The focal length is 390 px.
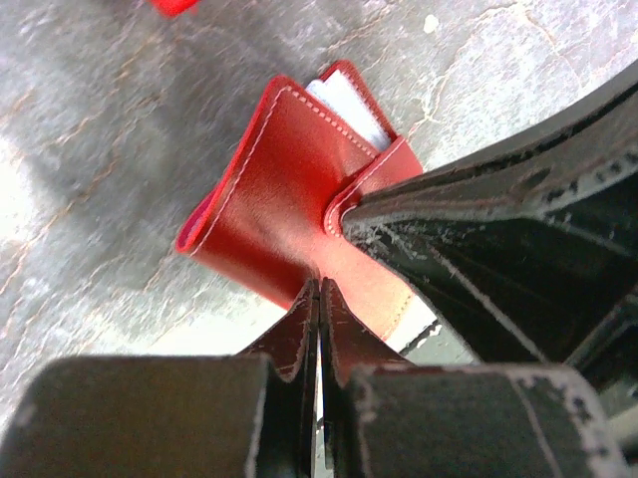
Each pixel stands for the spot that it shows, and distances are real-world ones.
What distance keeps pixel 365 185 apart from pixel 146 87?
0.253ft

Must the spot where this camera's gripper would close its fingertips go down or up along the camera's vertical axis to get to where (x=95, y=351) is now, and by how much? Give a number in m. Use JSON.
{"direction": "down", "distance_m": 0.018}

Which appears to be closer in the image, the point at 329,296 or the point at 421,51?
the point at 329,296

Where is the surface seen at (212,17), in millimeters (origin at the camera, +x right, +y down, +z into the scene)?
(-33, -66, 114)

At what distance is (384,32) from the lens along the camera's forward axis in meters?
0.15

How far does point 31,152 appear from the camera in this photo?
0.338 ft

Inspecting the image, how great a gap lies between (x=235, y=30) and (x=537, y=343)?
4.73 inches

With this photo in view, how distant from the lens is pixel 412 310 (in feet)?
0.70

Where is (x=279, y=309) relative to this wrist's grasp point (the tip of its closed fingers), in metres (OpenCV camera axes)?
(-0.017, 0.009, 0.016)

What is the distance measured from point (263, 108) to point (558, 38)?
176 millimetres

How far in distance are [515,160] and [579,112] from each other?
0.61 inches

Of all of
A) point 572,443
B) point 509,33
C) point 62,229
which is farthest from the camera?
point 509,33

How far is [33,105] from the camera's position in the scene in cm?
10.0

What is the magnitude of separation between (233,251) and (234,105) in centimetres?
4.8

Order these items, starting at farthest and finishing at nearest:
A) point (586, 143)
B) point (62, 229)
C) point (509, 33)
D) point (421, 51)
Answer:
point (509, 33), point (421, 51), point (62, 229), point (586, 143)

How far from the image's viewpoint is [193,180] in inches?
5.04

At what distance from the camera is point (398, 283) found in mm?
174

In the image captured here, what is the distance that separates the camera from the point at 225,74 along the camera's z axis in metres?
0.12

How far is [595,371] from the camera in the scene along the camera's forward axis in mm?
72

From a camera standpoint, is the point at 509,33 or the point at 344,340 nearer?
the point at 344,340

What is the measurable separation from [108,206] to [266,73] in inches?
2.58

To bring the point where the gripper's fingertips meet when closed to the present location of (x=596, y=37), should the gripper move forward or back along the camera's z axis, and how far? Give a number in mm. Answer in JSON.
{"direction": "forward", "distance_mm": 69}

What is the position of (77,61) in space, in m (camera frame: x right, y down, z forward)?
(-0.065, -0.047, 0.101)

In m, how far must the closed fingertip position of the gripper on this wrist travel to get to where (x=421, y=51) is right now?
0.10

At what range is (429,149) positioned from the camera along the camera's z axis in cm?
17.9

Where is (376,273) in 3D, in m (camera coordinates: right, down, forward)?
(0.022, 0.014, 0.165)
